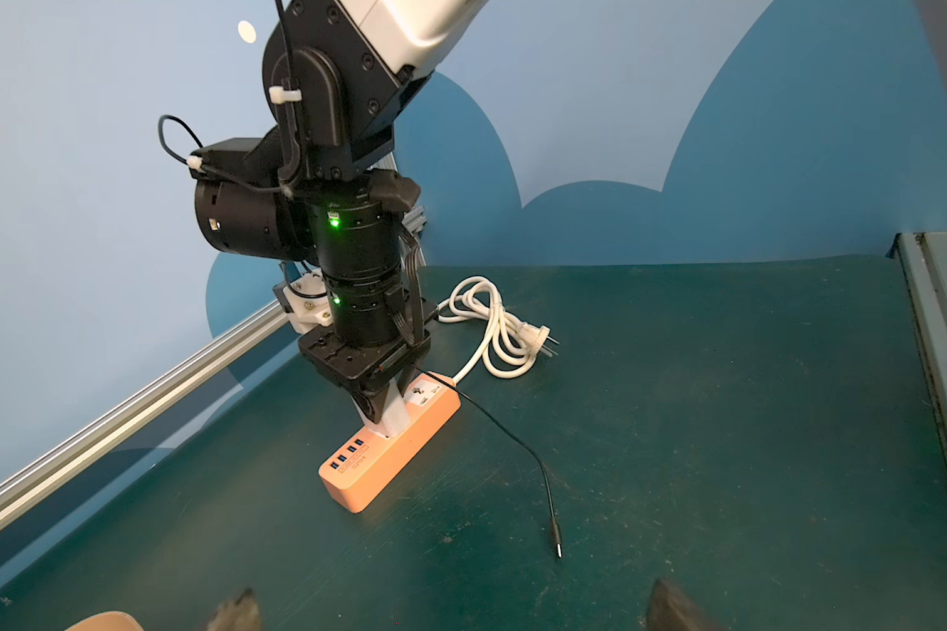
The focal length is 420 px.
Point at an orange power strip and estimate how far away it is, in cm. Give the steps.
Location: (356, 472)
Endpoints: (333, 496), (444, 385)
Apparent size = sqrt((444 - 333)^2 + (496 - 385)^2) = 157 px
Actual size ≈ 13.9 cm
Depth = focal length * actual size / apparent size = 420 * 13.9 / 157 = 37.2 cm
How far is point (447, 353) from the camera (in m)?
0.521
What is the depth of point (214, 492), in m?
0.432
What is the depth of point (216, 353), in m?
0.553
